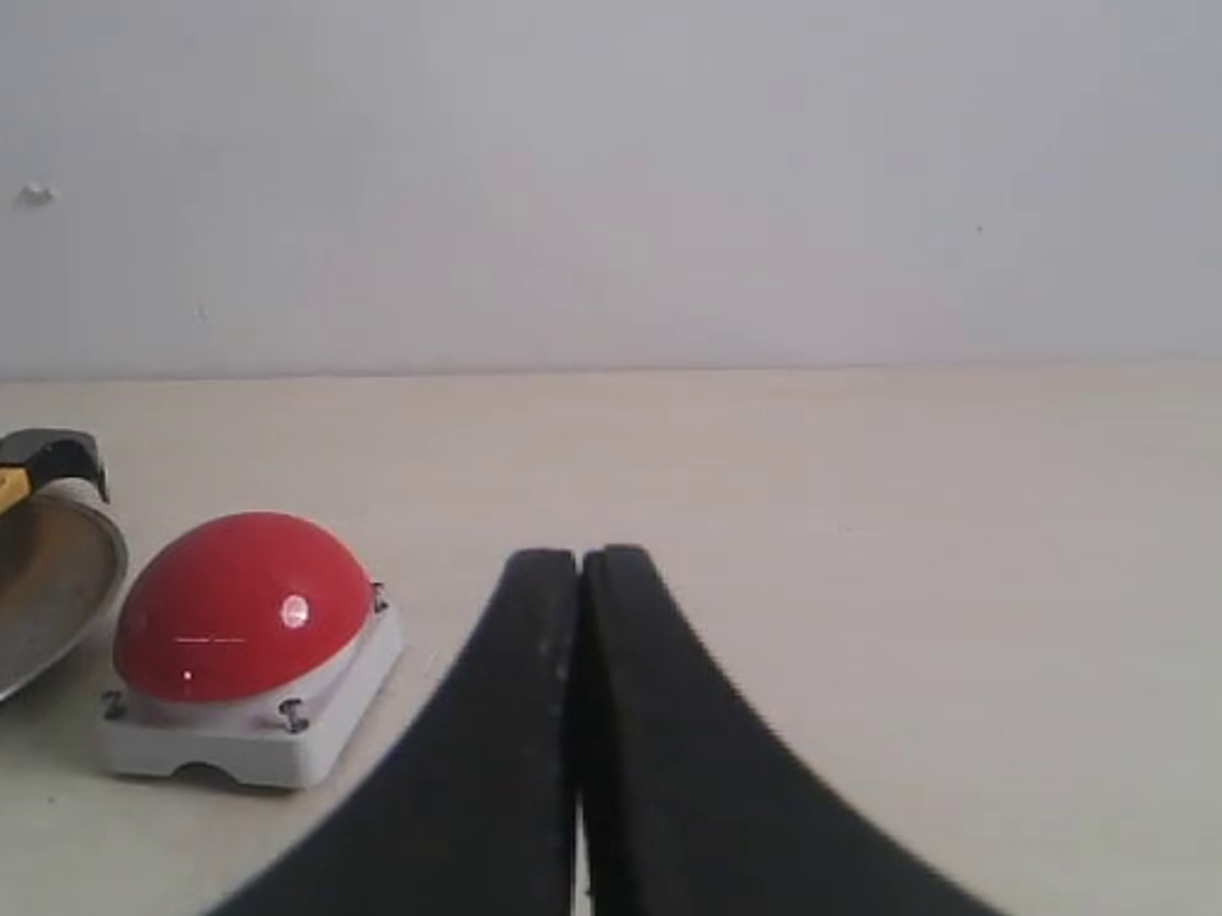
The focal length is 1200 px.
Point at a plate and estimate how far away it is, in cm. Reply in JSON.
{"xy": [18, 593], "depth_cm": 53.6}
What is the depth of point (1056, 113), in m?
0.664
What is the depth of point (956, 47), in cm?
65.4
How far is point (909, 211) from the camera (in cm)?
69.3
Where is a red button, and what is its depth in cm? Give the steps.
Position in the image: (253, 598)
Edge pixels: (196, 530), (274, 686)
Size in pixels = √((274 − 196)² + (686 − 530)²) = 174 px
Actual size ≈ 6.4 cm
Depth = focal length × actual size ÷ size in pixels = 1200 × 6.4 ÷ 174 = 44.1 cm
